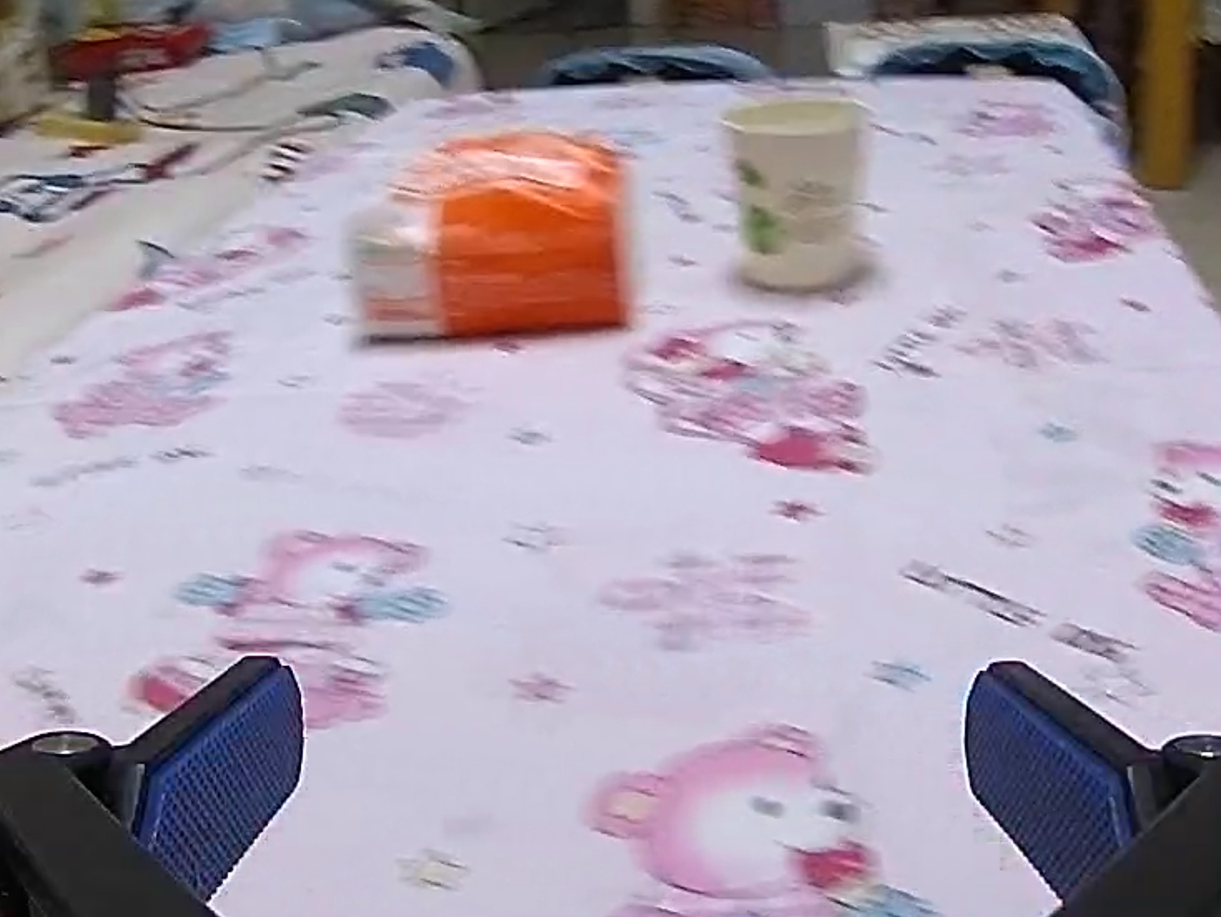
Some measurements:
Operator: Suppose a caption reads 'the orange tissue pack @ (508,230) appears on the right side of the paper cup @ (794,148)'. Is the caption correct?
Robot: no
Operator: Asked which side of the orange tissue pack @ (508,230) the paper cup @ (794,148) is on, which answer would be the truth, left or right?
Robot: right
